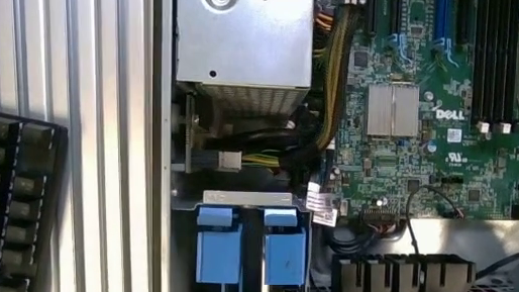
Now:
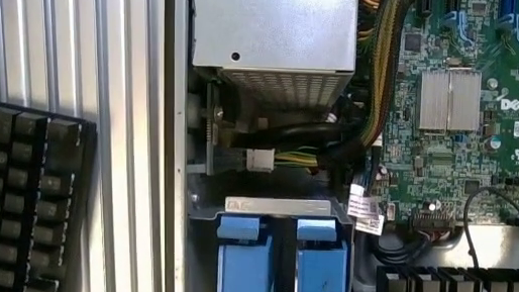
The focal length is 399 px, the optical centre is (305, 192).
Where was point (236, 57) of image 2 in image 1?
[213, 74]
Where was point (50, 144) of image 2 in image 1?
[23, 148]
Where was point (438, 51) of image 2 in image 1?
[383, 67]
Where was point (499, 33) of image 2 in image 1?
[433, 53]
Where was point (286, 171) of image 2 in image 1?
[251, 171]
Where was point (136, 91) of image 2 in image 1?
[107, 98]
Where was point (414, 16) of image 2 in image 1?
[361, 36]
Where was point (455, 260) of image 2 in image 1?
[400, 249]
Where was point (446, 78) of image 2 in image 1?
[390, 90]
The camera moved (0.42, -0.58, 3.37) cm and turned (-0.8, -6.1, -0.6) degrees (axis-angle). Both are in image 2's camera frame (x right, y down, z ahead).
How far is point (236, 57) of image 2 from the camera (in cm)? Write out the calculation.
Match in image 1: (213, 74)
Lens distortion: small
Corrected for the turn = (213, 74) rotated by (0.8, 6.1, 0.6) degrees = (258, 69)
Shift in x = 258 - 236 = 22 px
Pixels from centre = 258 - 305 = -47 px
Depth = (focal length × move right - pixels from centre × move ahead) / shift = (399 × 0.42 - (-47) × 3.37) / 22 = (167.58 - (-158.39)) / 22 = 325.97 / 22 = 14.8 cm
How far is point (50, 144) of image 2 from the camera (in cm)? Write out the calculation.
Match in image 1: (23, 148)
Lens distortion: small
Corrected for the turn = (23, 148) rotated by (0.8, 6.1, 0.6) degrees = (83, 143)
Shift in x = 83 - 50 = 33 px
Pixels from centre = 83 - 305 = -222 px
Depth = (focal length × move right - pixels from centre × move ahead) / shift = (399 × 0.42 - (-222) × 3.37) / 33 = (167.58 - (-748.14)) / 33 = 915.72 / 33 = 27.7 cm
